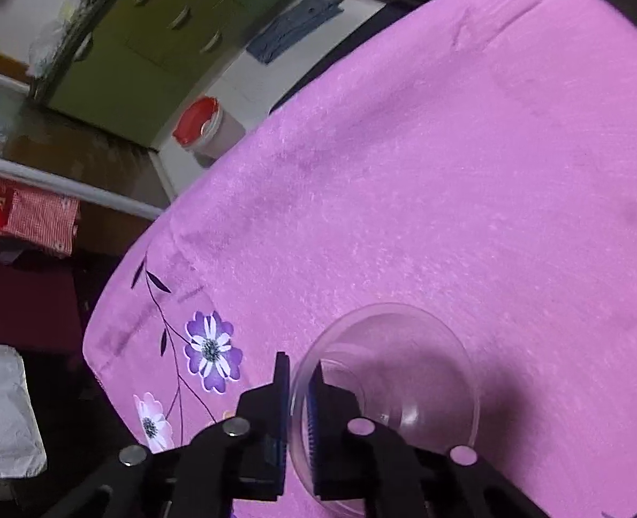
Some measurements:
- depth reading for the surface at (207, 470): 2.2 inches.
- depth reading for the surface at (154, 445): 10.1 inches.
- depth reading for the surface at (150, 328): 10.7 inches.
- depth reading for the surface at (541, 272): 5.6 inches.
